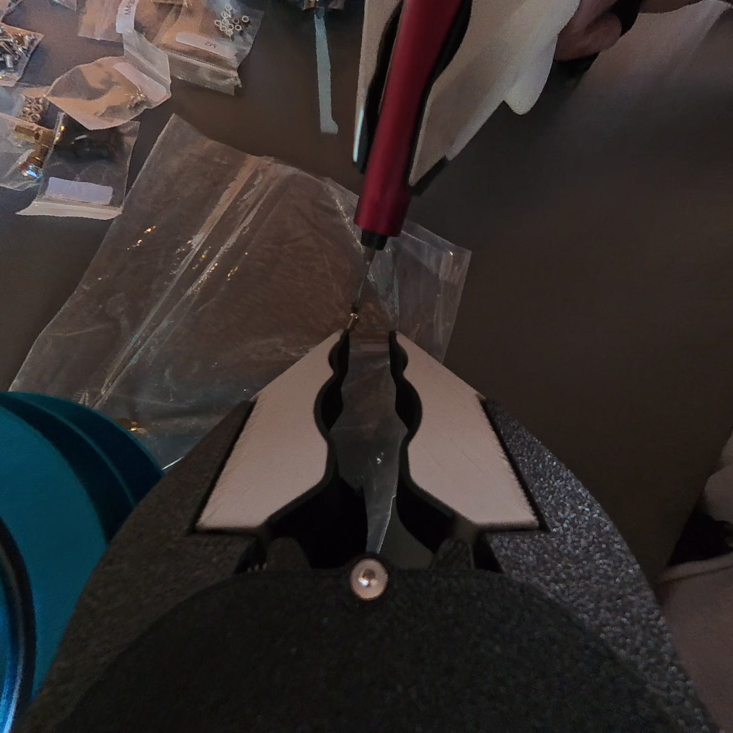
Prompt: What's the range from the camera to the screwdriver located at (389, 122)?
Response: 10.9 centimeters

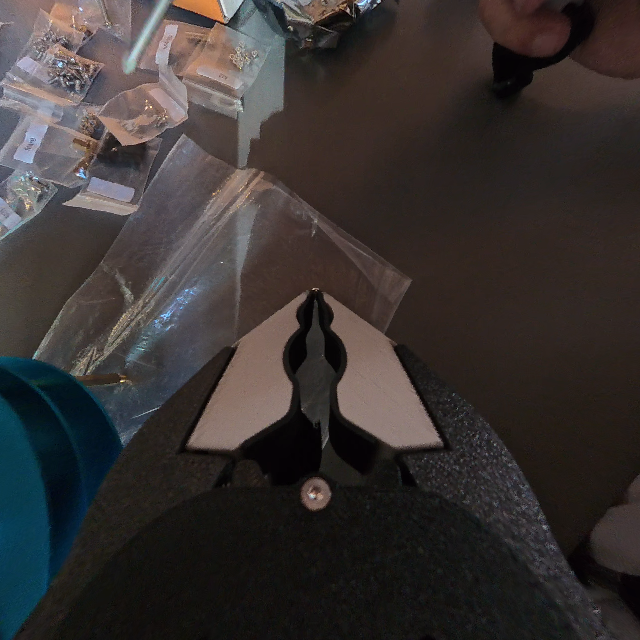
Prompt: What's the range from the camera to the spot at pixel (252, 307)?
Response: 15.7 centimeters

